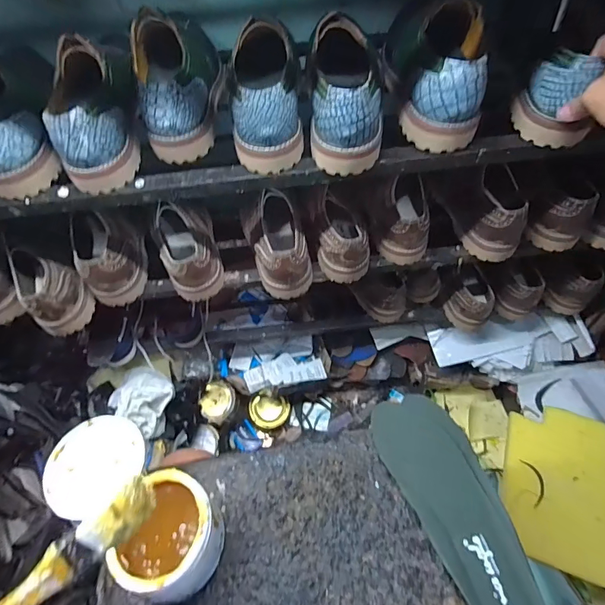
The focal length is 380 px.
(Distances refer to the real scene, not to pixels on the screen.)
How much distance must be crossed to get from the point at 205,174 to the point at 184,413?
638 mm

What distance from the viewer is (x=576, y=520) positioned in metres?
0.77

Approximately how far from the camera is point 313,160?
0.47m

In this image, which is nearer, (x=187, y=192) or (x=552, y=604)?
(x=187, y=192)

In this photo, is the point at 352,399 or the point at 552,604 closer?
the point at 552,604

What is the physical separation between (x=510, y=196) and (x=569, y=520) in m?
0.62

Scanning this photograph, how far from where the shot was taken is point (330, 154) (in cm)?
43.0

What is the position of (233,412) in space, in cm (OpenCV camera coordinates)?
(-17.1, 26.9, 99.1)

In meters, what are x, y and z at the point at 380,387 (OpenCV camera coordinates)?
(0.204, 0.219, 1.033)

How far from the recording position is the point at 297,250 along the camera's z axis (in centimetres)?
56.4

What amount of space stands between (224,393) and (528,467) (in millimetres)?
680

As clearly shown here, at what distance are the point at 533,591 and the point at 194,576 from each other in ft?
1.13

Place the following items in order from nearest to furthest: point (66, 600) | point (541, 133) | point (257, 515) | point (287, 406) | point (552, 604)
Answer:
point (541, 133), point (257, 515), point (552, 604), point (66, 600), point (287, 406)

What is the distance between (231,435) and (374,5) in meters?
1.00

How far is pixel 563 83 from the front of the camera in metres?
0.38

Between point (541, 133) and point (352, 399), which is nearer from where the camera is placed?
point (541, 133)

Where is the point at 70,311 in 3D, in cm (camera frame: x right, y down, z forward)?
(-36.2, 1.2, 60.9)

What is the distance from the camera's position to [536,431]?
804 millimetres

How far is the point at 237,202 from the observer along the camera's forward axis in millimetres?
717

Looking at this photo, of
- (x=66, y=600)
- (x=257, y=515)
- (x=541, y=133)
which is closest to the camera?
(x=541, y=133)

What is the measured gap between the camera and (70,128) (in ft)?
1.28

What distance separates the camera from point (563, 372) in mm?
905

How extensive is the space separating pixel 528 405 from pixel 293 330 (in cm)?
57.3
